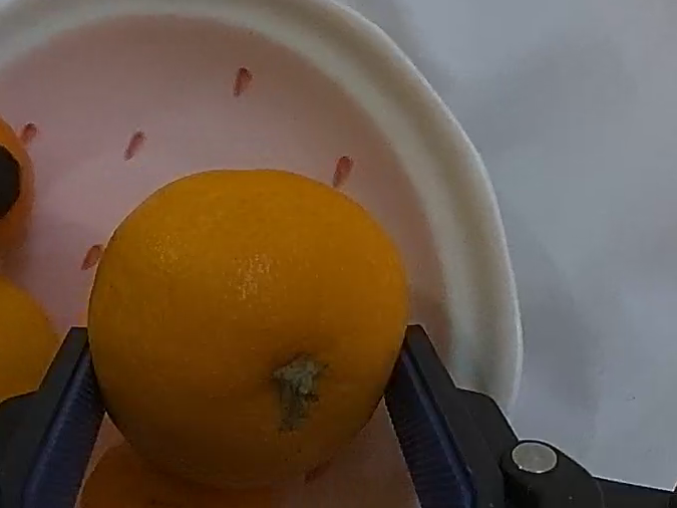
Looking at this photo, what's the depth of the large orange near (246,310) (metres)? Digits only.
=> 0.093
Let's figure out how wide the large orange near (246,310) is. In metres, please. Digits only.
=> 0.053
